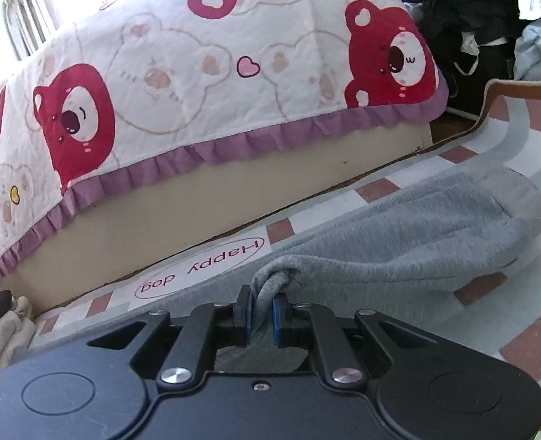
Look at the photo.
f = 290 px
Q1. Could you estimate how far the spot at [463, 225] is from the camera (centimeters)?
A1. 26.5

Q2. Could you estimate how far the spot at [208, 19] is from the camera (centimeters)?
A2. 39.0

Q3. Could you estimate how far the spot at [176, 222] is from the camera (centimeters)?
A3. 55.1

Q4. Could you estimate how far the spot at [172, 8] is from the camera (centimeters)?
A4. 37.3

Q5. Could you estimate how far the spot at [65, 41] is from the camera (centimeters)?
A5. 36.8

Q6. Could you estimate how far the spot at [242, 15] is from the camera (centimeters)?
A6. 39.4

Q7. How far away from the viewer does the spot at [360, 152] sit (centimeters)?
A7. 53.5

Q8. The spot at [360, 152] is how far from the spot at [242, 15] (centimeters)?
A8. 33.3

